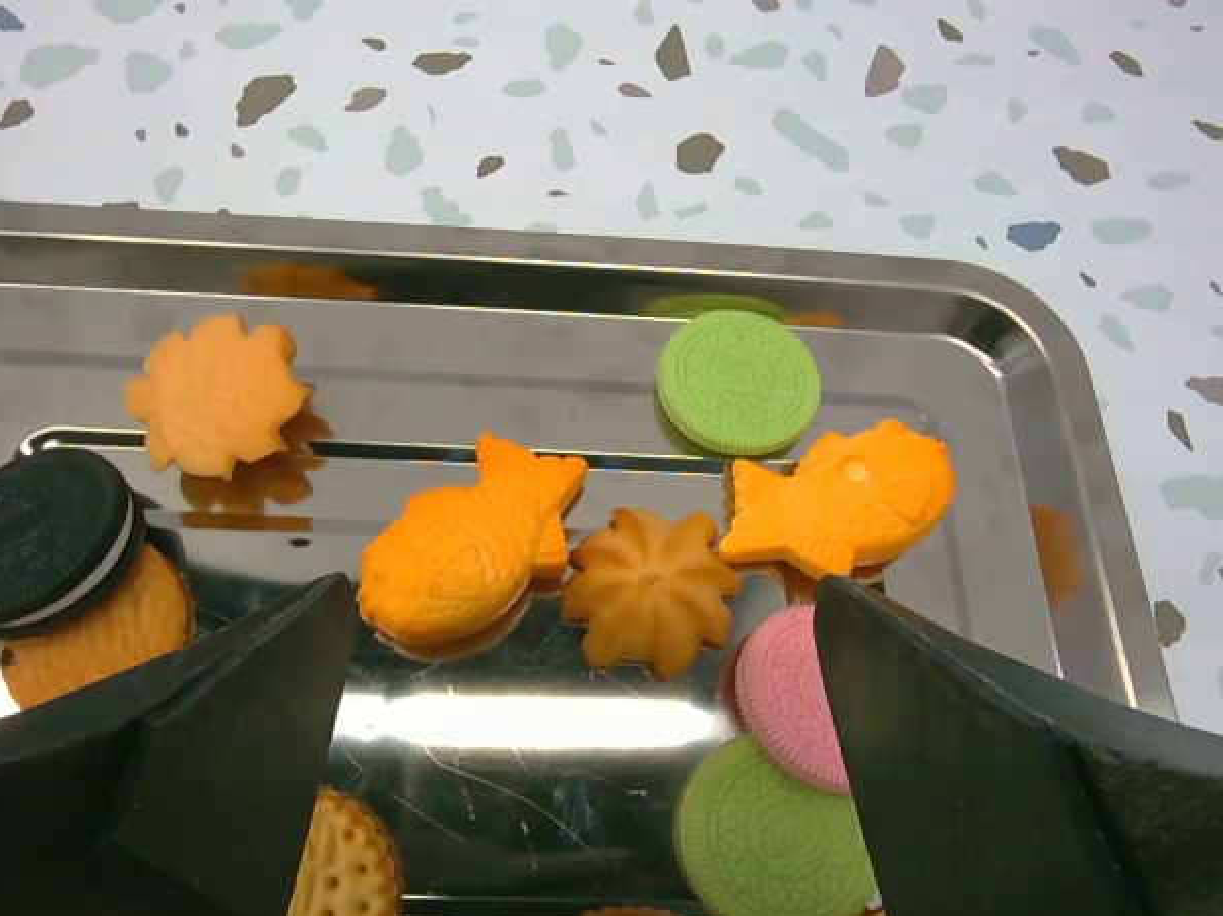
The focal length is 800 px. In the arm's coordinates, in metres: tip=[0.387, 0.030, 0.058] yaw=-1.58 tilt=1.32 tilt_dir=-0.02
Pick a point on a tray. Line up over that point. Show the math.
Tray: at (521, 770)
Going straight down, the gripper lands at: (573, 656)
Offset right in the image ≈ -0.012 m
Offset up in the image ≈ -0.026 m
Image right, in the arm's axes = (cos(yaw), sin(yaw)) = (cos(-1.58), sin(-1.58)) = (-0.009, -1.000)
Image up, in the arm's axes = (-sin(yaw), cos(yaw)) = (1.000, -0.009)
Move = offset right × image right + offset up × image up = -0.012 × (-0.009, -1.000) + (-0.026) × (1.000, -0.009) = (-0.026, 0.012) m
Target = tip + move = (0.387, 0.030) + (-0.026, 0.012) = (0.361, 0.042) m
Length of the move = √((-0.026)² + 0.012²) = 0.029 m
Lined up to begin with (within 0.02 m)? 0.029 ≥ 0.02, so no
